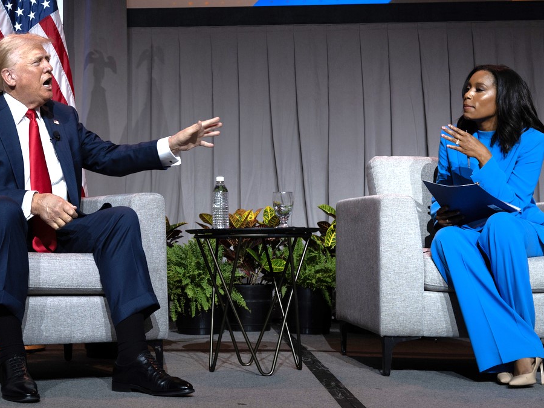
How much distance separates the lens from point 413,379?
7.22ft

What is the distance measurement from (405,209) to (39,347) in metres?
1.80

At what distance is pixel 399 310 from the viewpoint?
2.25m

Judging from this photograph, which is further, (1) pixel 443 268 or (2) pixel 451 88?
(2) pixel 451 88

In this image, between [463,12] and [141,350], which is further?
[463,12]

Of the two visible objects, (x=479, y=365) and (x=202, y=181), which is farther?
(x=202, y=181)

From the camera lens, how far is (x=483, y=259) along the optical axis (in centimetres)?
227

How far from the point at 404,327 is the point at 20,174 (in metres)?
1.42

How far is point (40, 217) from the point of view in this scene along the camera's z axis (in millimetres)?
2082

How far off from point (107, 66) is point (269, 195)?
1626 mm

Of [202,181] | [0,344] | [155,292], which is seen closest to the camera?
[0,344]

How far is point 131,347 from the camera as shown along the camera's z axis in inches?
75.8

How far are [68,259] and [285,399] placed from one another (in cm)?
80

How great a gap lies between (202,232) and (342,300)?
0.79m

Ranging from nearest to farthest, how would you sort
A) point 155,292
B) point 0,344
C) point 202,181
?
point 0,344 < point 155,292 < point 202,181

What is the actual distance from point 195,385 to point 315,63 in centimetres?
371

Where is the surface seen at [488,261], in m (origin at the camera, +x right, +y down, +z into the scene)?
(0.74, 0.20, 2.27)

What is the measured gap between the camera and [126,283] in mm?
1983

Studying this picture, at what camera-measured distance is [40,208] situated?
6.50ft

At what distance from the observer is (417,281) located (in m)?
2.26

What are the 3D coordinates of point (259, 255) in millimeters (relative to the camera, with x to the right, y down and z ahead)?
(-77, 304, 3861)

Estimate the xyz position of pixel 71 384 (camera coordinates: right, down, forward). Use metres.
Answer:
(-0.64, 0.57, 2.05)

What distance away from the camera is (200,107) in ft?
17.3
